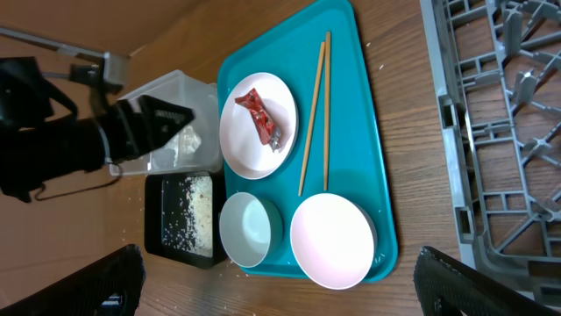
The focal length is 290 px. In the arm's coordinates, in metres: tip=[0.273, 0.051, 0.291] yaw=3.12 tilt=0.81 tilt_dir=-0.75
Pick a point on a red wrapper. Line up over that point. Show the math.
Red wrapper: at (250, 101)
Where the gripper would land: (437, 203)
Gap right in the picture ≈ -0.291 m
Gap up in the picture ≈ 0.165 m
Picture right, in the arm's axes = (cos(yaw), sin(yaw)) = (cos(3.12), sin(3.12)) = (-1.000, 0.022)
Picture up, in the arm's axes = (-sin(yaw), cos(yaw)) = (-0.022, -1.000)
Move = gap right · picture right + gap up · picture up = -0.291 · (-1.000, 0.022) + 0.165 · (-0.022, -1.000) = (0.287, -0.171) m
New position = tip + move = (0.273, 0.051) + (0.287, -0.171) = (0.560, -0.120) m
Length of the move = √(0.287² + (-0.171)²) = 0.334 m
Lined up before moving (within 0.02 m)? 0.334 ≥ 0.02, so no
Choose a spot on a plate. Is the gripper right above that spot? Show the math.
Plate: at (252, 159)
Where the gripper would land: (437, 203)
Gap right in the picture ≈ -0.296 m
Gap up in the picture ≈ 0.063 m
Picture right, in the arm's axes = (cos(yaw), sin(yaw)) = (cos(3.12), sin(3.12)) = (-1.000, 0.022)
Picture up, in the arm's axes = (-sin(yaw), cos(yaw)) = (-0.022, -1.000)
Move = gap right · picture right + gap up · picture up = -0.296 · (-1.000, 0.022) + 0.063 · (-0.022, -1.000) = (0.295, -0.070) m
New position = tip + move = (0.273, 0.051) + (0.295, -0.070) = (0.568, -0.019) m
Length of the move = √(0.295² + (-0.070)²) = 0.303 m
Lined up (within 0.02 m)? 0.303 ≥ 0.02, so no
